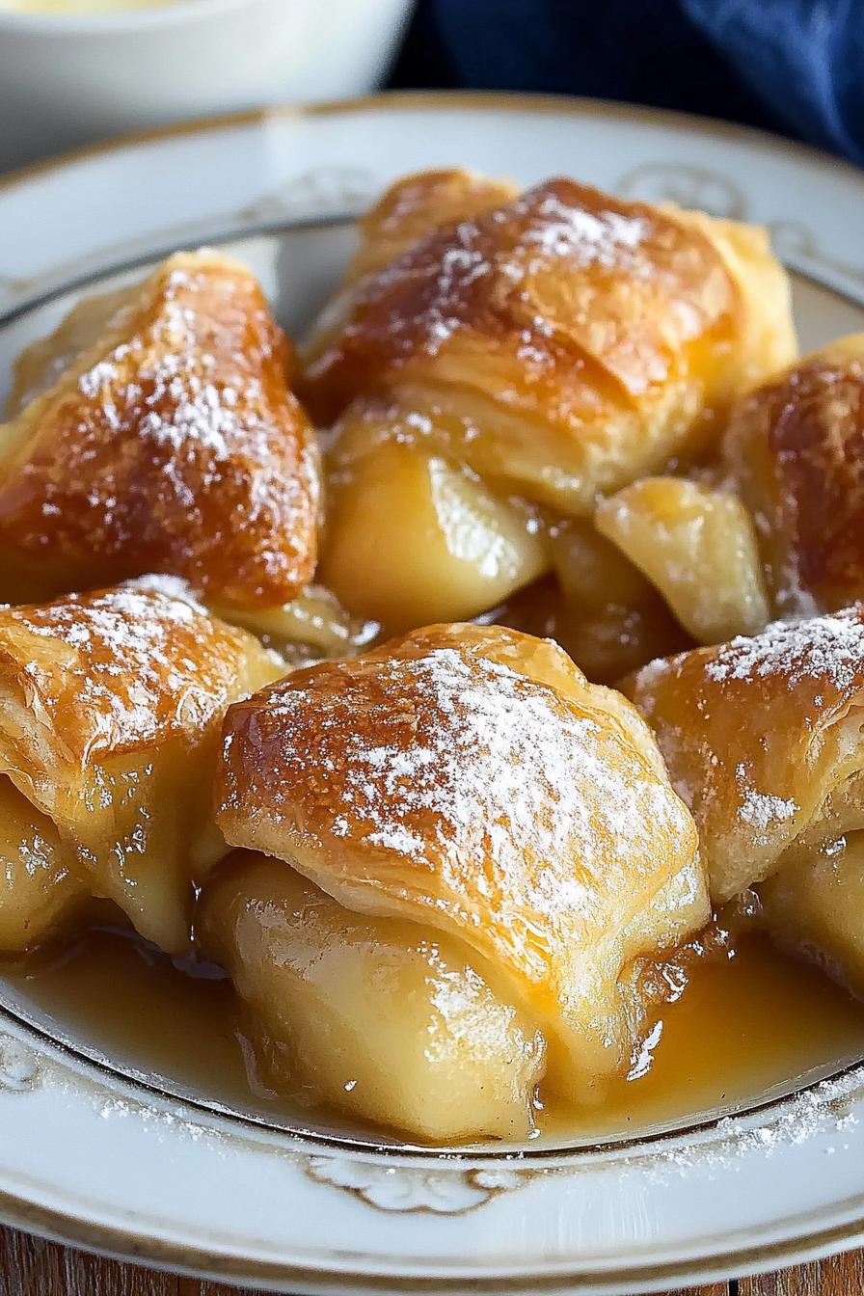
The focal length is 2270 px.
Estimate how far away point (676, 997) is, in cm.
32.9
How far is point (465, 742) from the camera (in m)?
0.31
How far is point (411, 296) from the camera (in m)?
0.38
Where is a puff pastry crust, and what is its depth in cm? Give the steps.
Pixel: (561, 338)
Opposite edges: (305, 369), (787, 311)
Span in the image = sqrt((787 - 305)**2 + (369 - 311)**2) = 485 px
Actual span ~ 8.0 cm
Depth = focal length * actual span / span in the image = 2270 * 8.0 / 485 = 37.4 cm
